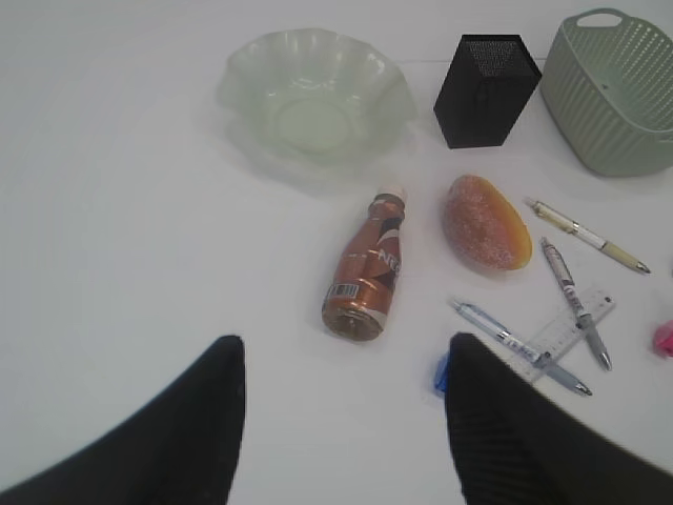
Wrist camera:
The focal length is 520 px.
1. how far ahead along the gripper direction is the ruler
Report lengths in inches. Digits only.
12.9
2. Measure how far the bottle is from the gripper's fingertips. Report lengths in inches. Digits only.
12.3
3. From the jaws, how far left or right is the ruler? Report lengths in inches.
right 8.2
